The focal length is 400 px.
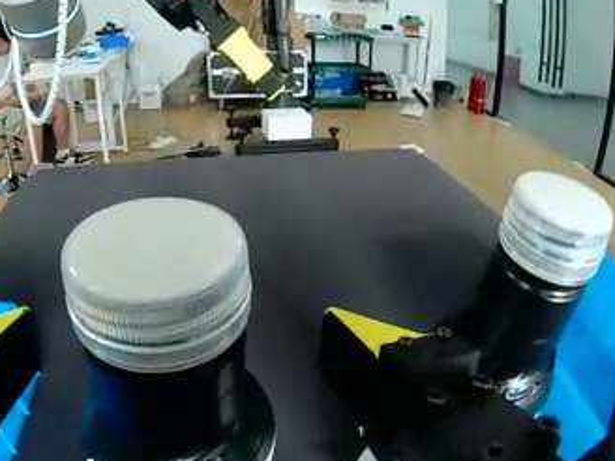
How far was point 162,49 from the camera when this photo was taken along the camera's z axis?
357.8cm

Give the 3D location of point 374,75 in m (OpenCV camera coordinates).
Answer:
(0.809, -1.664, 4.158)

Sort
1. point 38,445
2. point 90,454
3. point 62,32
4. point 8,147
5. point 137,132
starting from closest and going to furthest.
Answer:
1. point 90,454
2. point 38,445
3. point 62,32
4. point 8,147
5. point 137,132

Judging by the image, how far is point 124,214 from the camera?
0.268ft

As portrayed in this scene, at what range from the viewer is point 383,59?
14.172 feet

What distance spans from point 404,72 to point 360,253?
4599 mm

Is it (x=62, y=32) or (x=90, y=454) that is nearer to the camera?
(x=90, y=454)

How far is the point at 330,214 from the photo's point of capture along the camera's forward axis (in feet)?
1.64

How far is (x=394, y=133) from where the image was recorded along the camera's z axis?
3211mm

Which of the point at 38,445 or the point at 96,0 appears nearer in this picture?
the point at 38,445

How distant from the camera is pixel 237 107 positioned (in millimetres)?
3407

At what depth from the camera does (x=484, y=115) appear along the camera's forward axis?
395.0cm

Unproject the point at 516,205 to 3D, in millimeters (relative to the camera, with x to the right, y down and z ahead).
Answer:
(66, -5, 112)

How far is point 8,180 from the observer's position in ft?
6.52

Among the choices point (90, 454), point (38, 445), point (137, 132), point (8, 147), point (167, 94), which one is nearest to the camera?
point (90, 454)

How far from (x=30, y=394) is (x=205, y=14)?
1.050 ft

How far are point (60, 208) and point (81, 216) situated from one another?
4.0 centimetres

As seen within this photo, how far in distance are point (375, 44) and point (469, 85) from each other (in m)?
1.19

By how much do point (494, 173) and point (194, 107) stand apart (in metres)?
2.76

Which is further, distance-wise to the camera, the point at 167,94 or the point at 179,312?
the point at 167,94

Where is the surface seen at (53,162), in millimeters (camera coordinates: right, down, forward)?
(-1671, -433, 2217)

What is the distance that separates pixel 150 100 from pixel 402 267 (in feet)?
12.54

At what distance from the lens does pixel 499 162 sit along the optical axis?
2817 millimetres
